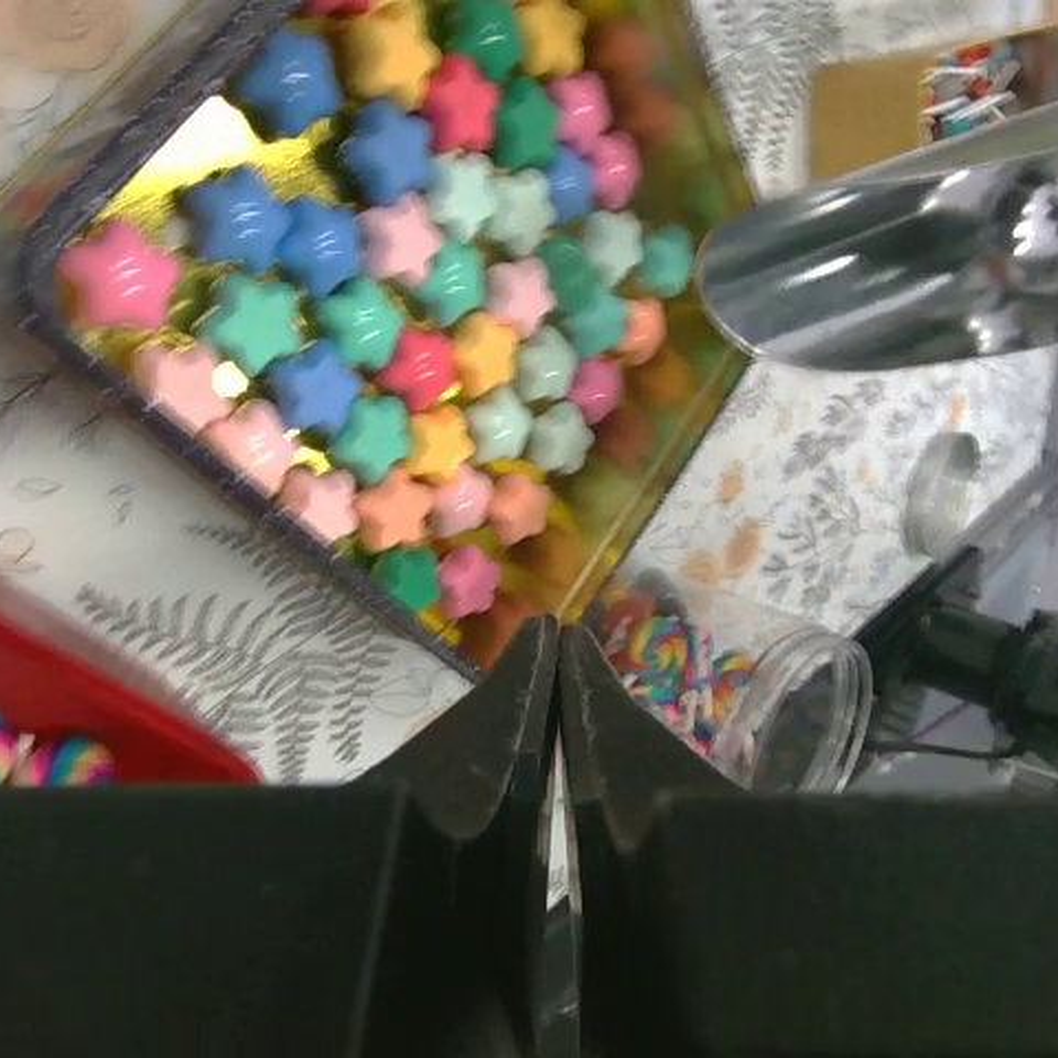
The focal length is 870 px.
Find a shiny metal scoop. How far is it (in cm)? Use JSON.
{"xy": [1015, 236], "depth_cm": 18.7}
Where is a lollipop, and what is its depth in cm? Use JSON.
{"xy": [80, 761], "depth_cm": 20.3}
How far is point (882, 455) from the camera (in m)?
0.510
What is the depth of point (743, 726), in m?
0.286
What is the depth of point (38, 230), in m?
0.137
